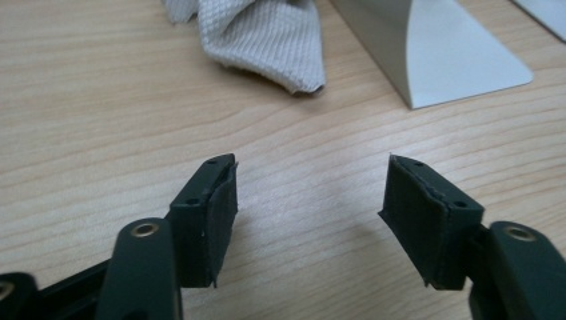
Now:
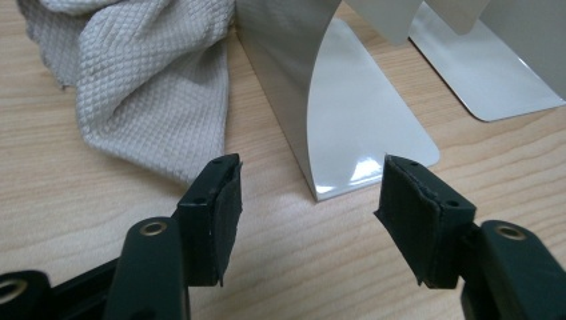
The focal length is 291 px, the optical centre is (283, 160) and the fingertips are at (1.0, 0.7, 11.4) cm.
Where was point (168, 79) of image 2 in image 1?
[269, 3]
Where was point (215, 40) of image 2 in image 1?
out of view
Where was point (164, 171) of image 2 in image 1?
[275, 72]
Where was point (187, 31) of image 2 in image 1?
out of view
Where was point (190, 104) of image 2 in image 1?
[290, 24]
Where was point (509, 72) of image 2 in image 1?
out of view
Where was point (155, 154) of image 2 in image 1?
[267, 57]
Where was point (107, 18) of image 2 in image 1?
out of view
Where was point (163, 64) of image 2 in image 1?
out of view
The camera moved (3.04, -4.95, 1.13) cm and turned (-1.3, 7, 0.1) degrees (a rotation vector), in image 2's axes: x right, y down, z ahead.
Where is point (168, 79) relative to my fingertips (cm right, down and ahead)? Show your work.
In image 1: (269, 3)
Lens distortion: small
With the camera's turn undone = (269, 3) rotated by (1.3, -7, -0.1) degrees = (232, -8)
Shift in y = -8 − 79 = -87 px
Pixels from centre = -8 − 160 = -168 px
Depth = (focal length × move down − pixels from centre × move ahead) ÷ shift = (291 × (-4.95) − (-168) × 1.13) ÷ (-87) = (-1440.45 − (-189.84)) ÷ (-87) = -1250.61 ÷ (-87) = 14.4 cm
Right of the camera = (x − centre x) × depth ÷ focal length = (168 − 283) × 14.4 ÷ 291 = -5.7 cm
Down from the camera = (y − centre y) × depth ÷ focal length = (79 − 160) × 14.4 ÷ 291 = -4.0 cm
From the fingertips = (right, down, depth) − fingertips = (-5.7, -4.0, 14.4) − (1.0, 0.7, 11.4) = (-6.7, -4.7, 3.0) cm
Between the fingers? no
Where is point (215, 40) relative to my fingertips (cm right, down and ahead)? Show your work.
In image 1: out of view, so can't triangulate
Estimated depth ≈ 15.7 cm
Right of the camera = (x − centre x) × depth ÷ focal length = (215 − 283) × 15.7 ÷ 291 = -3.7 cm
Down from the camera = (y − centre y) × depth ÷ focal length = (40 − 160) × 15.7 ÷ 291 = -6.5 cm
From the fingertips = (right, down, depth) − fingertips = (-3.7, -6.5, 15.7) − (1.0, 0.7, 11.4) = (-4.7, -7.2, 4.3) cm
Between the fingers? no
